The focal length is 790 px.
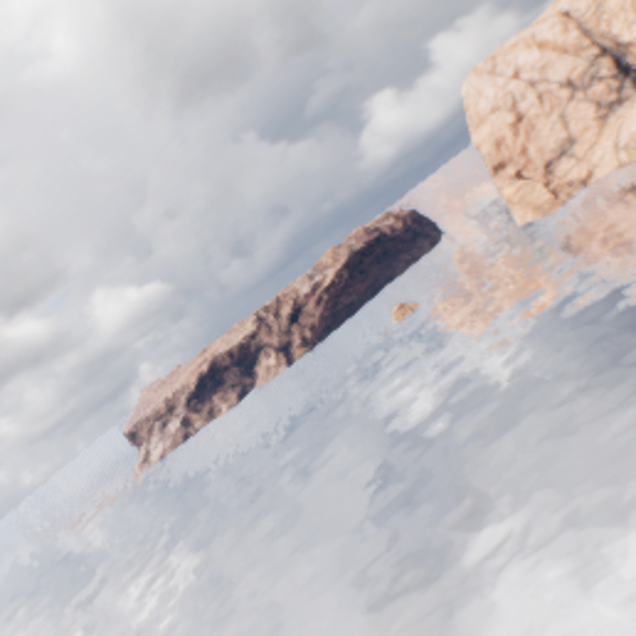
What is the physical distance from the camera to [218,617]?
256ft

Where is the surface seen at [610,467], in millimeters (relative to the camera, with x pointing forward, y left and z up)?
(56714, -18768, -10006)

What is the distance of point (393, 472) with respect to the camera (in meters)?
82.3

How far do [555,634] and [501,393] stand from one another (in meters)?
38.8

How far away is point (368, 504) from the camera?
259 ft

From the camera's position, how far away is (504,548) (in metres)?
56.0

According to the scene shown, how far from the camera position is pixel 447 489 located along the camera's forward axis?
230 feet

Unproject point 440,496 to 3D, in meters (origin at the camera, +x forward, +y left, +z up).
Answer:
(69.80, -9.69, -15.27)

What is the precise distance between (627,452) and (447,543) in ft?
46.5

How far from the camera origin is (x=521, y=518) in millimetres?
57996

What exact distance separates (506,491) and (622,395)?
11536 millimetres

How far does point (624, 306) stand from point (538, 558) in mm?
36145

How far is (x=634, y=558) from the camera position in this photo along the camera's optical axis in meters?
46.5

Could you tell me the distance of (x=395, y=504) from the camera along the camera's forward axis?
74617mm

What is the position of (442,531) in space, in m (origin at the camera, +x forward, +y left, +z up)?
(63.81, -9.04, -16.64)

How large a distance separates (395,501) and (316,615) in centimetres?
1439

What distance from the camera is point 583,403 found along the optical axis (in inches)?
2685
